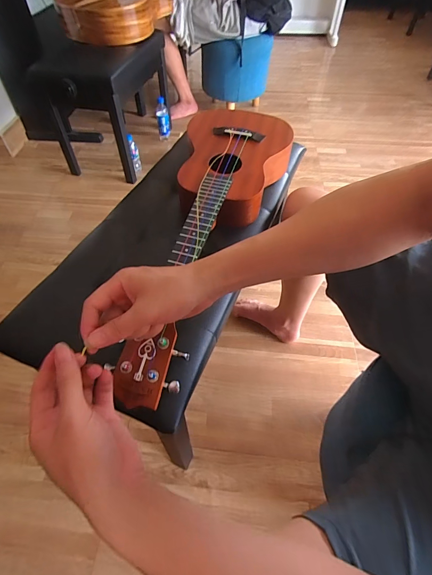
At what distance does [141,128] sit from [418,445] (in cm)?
216.0

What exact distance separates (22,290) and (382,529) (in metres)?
1.221

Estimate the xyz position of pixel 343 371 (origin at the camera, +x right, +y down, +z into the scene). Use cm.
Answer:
(36.1, 23.9, 92.1)

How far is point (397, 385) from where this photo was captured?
446mm

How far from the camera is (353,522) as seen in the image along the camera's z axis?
0.303 m

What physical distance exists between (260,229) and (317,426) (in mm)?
536

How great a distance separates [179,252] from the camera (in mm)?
447

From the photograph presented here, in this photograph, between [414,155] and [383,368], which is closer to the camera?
[383,368]

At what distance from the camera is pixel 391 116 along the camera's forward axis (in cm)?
206.9

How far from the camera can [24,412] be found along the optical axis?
875mm

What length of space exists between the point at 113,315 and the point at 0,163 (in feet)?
6.542

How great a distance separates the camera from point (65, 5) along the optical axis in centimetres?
131.8

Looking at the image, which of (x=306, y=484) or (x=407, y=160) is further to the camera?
(x=407, y=160)

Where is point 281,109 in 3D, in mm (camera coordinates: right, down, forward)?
(444, -1218, 2130)

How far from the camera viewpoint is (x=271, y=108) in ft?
7.009

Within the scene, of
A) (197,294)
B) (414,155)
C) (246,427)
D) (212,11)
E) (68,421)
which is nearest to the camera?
(68,421)

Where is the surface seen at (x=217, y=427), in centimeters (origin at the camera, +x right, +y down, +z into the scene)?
(0.1, 35.9, 83.1)

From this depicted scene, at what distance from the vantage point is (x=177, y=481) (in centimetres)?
76.6

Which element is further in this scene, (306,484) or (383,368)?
(306,484)

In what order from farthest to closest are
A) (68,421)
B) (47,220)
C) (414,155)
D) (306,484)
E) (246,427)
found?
(414,155) → (47,220) → (246,427) → (306,484) → (68,421)

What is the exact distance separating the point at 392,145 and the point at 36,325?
2053mm

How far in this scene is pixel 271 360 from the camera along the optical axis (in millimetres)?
945

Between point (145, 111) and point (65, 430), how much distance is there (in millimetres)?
2339
